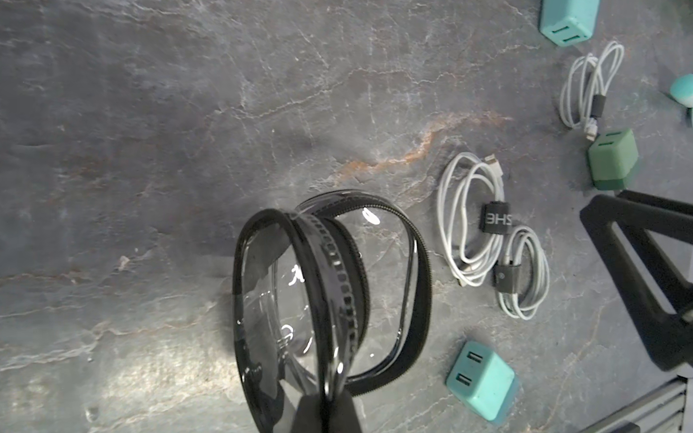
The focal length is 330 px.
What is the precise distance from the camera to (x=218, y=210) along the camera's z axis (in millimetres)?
159

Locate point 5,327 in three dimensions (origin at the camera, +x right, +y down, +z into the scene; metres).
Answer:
(-0.135, 0.041, 0.115)

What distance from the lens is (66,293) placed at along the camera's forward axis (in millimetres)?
126

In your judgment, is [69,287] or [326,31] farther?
[326,31]

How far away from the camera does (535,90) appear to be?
0.998ft

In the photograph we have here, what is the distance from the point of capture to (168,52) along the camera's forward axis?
0.14 metres

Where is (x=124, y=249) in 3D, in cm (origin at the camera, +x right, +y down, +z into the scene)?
(-9.9, 1.4, 13.7)

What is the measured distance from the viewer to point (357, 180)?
0.20m

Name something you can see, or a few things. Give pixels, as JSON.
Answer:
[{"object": "clear black-rimmed case", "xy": [331, 289]}]

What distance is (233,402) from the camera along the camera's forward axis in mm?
167

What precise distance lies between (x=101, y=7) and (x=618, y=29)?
1.563 ft

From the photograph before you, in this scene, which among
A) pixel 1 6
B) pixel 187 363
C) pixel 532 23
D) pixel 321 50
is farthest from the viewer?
pixel 532 23

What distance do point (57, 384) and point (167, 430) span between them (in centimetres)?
5.3

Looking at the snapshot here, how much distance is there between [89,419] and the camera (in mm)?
132

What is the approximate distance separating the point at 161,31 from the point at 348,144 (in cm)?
10.8

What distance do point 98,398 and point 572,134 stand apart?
1.377 feet

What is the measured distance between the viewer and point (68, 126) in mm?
124

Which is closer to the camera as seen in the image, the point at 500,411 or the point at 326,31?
the point at 326,31
